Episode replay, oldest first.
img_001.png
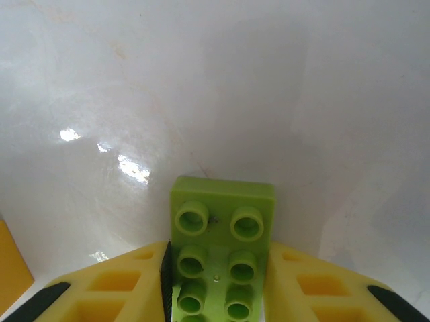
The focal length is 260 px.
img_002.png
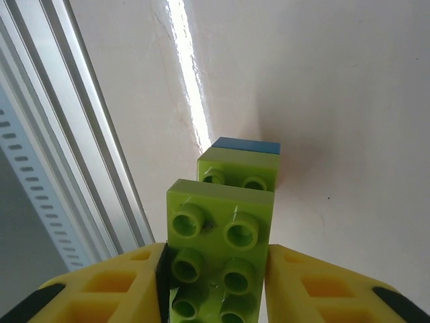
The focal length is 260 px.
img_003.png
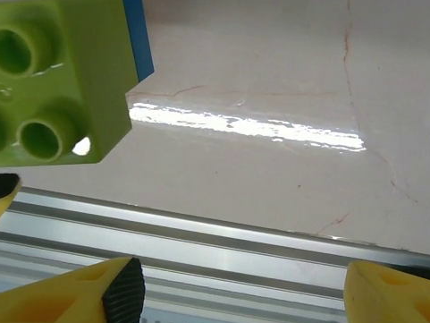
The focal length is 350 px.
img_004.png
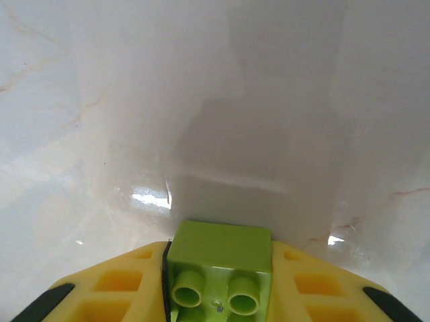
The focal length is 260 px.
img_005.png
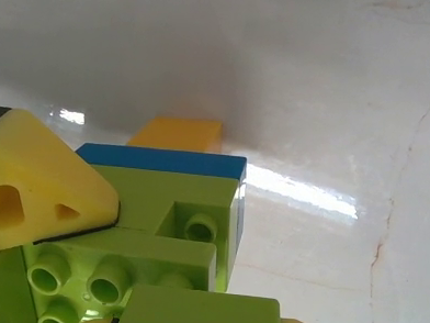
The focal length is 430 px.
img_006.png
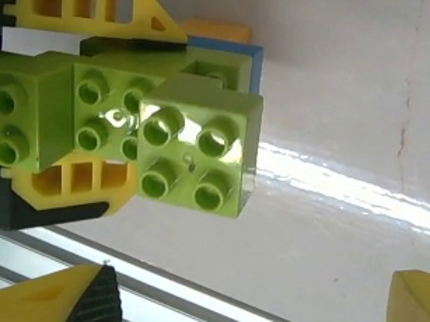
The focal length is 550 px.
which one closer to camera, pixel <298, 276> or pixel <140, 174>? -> pixel <140, 174>
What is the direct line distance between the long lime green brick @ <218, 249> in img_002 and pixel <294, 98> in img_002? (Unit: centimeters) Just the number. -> 10.8
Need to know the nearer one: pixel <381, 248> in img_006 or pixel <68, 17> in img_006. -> pixel <68, 17> in img_006
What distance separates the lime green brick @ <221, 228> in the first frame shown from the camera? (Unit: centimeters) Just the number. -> 8.1
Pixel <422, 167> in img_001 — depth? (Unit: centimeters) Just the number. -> 7.7
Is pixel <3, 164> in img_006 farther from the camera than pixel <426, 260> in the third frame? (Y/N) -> N
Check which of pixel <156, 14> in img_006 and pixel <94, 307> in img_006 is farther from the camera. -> pixel <156, 14> in img_006
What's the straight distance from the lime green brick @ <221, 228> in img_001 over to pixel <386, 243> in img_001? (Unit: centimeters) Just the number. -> 5.5
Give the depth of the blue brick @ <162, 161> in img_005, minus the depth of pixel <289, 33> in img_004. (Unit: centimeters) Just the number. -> 8.4
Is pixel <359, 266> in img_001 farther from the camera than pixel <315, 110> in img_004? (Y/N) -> Y
